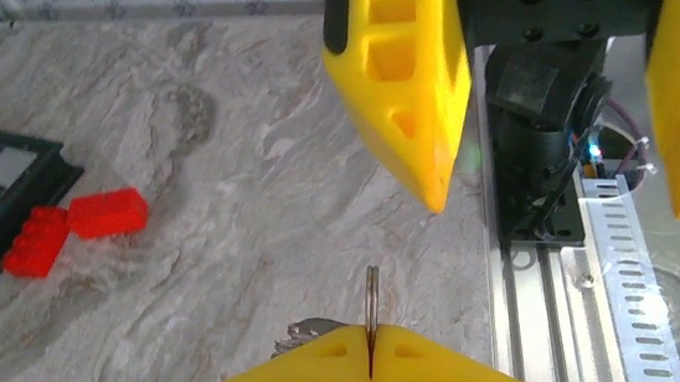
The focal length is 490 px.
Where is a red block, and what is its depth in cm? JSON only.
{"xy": [109, 213], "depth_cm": 43.1}
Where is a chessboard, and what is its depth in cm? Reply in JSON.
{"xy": [10, 173], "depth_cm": 45.9}
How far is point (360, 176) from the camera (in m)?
0.47
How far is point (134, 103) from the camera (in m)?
0.57
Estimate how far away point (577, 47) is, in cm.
34.1
